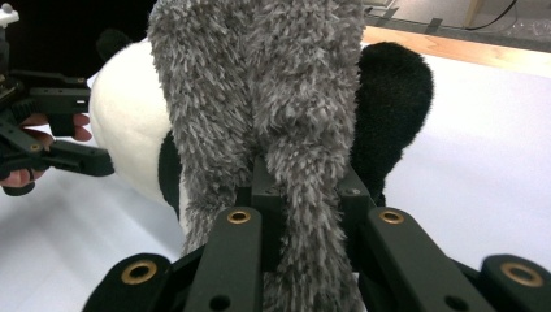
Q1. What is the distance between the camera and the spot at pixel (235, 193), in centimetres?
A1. 9.6 centimetres

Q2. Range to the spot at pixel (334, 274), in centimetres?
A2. 7.4 centimetres

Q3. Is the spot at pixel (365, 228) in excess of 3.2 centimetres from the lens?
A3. yes

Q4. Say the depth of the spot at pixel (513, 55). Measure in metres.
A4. 0.326 metres

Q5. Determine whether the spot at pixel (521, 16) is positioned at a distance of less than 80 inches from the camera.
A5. yes

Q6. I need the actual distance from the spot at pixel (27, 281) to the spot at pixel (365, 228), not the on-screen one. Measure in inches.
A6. 13.2 inches

